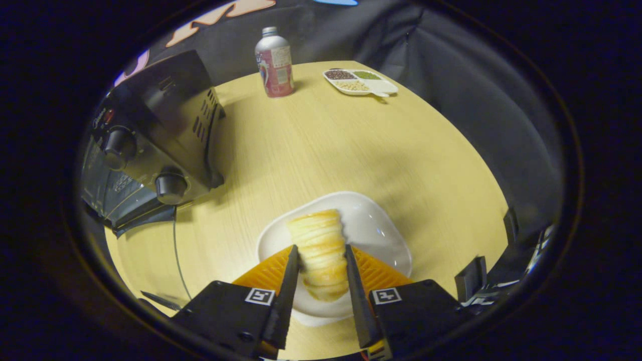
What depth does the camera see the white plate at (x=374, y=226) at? about 0.16 m
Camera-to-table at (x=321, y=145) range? about 0.21 m
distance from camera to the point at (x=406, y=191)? about 0.18 m
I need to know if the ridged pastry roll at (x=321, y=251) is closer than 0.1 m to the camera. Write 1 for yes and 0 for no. 0
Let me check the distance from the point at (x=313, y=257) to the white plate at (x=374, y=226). about 0.07 m
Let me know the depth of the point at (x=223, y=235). about 0.16 m
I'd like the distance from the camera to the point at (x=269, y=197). about 0.18 m
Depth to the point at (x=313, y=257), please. about 0.12 m
